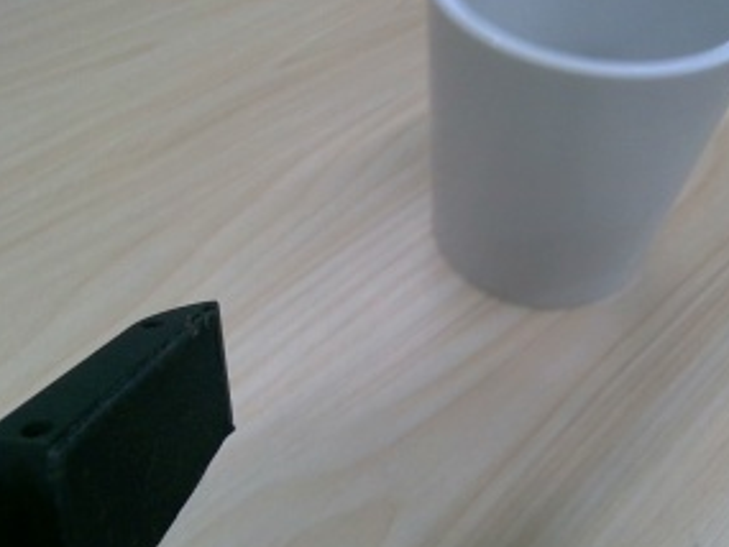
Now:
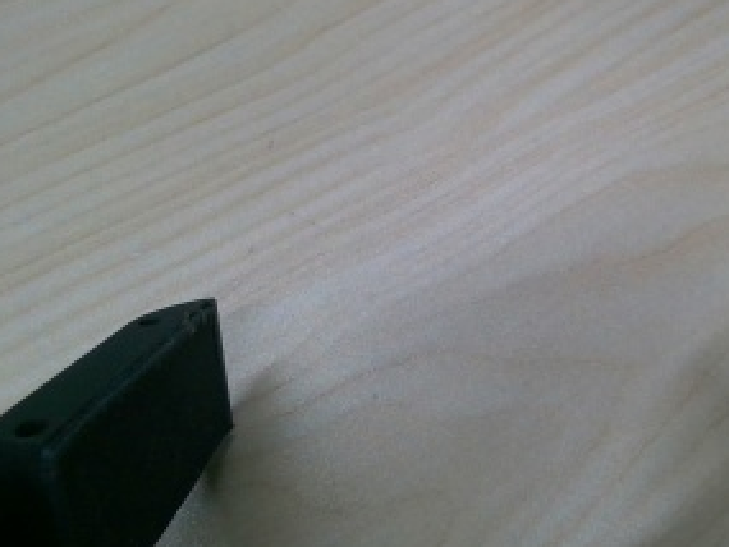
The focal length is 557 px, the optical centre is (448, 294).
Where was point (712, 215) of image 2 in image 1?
[322, 519]
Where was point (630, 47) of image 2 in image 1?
[288, 362]
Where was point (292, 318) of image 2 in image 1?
out of view
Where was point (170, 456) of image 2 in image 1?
on the gripper
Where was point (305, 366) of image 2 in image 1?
out of view
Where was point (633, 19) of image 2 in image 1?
[295, 334]
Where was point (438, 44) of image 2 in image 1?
hidden
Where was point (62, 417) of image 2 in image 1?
on the gripper
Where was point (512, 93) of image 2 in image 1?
hidden
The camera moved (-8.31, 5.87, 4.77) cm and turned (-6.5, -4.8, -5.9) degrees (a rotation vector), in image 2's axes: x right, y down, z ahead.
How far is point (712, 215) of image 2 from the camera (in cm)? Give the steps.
Match in image 1: (322, 519)
Lens distortion: small
Corrected for the turn = (322, 519) rotated by (6.5, 4.8, 5.9) degrees = (356, 435)
Disparity in x = 356 - 712 = -356 px
Pixels from centre = 356 - 448 = -92 px
Depth = (focal length · move right - pixels from centre · move ahead) / disparity = (557 · (-8.31) - (-92) · 4.77) / (-356) = (-4628.67 - (-438.84)) / (-356) = -4189.83 / (-356) = 11.8 cm
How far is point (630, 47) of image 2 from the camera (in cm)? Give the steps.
Match in image 1: (288, 362)
Lens distortion: small
Corrected for the turn = (288, 362) rotated by (6.5, 4.8, 5.9) degrees = (335, 284)
Disparity in x = 335 - 630 = -295 px
Pixels from centre = 335 - 448 = -113 px
Depth = (focal length · move right - pixels from centre · move ahead) / disparity = (557 · (-8.31) - (-113) · 4.77) / (-295) = (-4628.67 - (-539.01)) / (-295) = -4089.66 / (-295) = 13.9 cm
